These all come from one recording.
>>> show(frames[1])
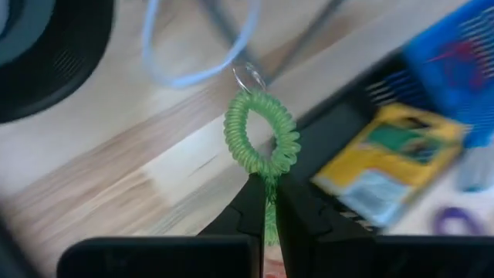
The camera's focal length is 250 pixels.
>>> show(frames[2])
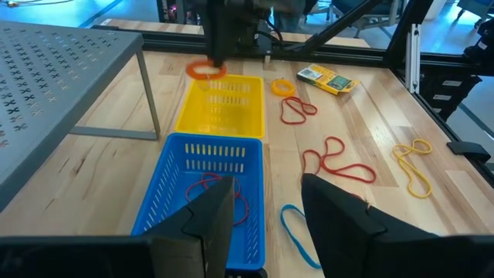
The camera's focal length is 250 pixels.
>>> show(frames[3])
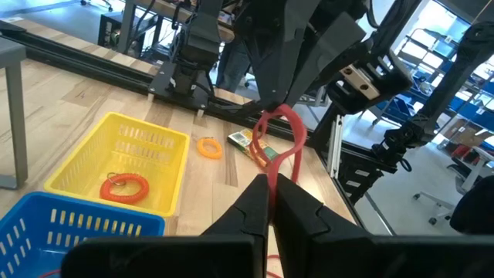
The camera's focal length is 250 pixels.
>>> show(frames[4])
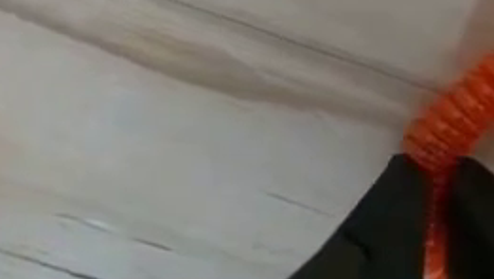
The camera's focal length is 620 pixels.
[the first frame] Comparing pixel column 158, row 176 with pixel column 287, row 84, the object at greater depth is pixel column 287, row 84.
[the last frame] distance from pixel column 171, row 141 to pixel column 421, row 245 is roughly 5.7 centimetres
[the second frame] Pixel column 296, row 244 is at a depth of 27.3 centimetres.
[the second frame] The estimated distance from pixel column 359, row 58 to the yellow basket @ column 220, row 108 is 38.8 centimetres.
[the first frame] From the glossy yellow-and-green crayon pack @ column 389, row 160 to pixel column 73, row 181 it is 27.0 centimetres.
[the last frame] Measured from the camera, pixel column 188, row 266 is 12.6 centimetres away.
